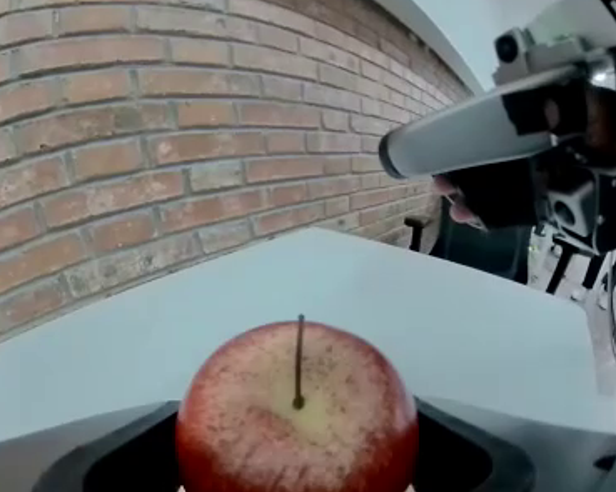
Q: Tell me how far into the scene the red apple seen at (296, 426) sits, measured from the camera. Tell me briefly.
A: Roughly 2.5 in from the viewpoint.
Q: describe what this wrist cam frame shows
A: A red apple is held at the gripper in front of a white table, with a brick wall behind and a grey and black mechanical device at the upper right.
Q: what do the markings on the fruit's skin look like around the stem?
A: The skin has a pale yellowish patch around the stem with red speckles and streaks spreading outward.
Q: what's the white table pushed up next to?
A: The white table is next to a brick wall.
